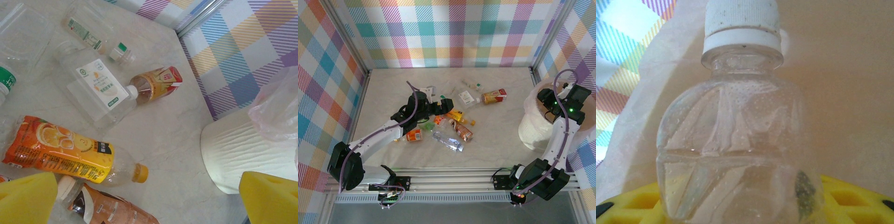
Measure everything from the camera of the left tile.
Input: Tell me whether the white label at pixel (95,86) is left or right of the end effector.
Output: left
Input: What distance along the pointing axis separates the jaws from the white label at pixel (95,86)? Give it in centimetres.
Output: 22.5 cm
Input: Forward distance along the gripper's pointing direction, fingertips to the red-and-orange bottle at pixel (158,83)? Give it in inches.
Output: 12.7 in
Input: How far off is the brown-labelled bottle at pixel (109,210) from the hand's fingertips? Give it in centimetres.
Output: 18.3 cm
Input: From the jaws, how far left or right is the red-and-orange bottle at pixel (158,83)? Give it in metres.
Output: 0.027 m right
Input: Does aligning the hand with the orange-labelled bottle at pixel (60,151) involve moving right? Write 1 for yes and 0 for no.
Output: 0
